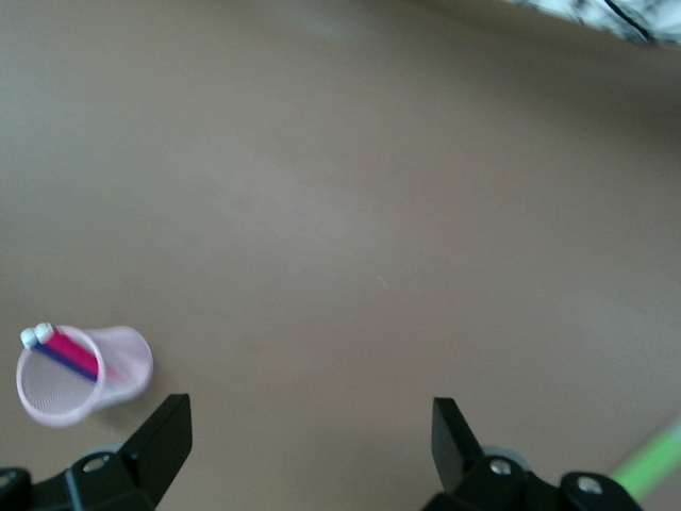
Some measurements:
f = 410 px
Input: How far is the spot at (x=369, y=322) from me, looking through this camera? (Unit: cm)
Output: 47.9cm
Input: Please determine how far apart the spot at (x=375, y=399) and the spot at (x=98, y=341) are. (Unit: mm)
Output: 302mm
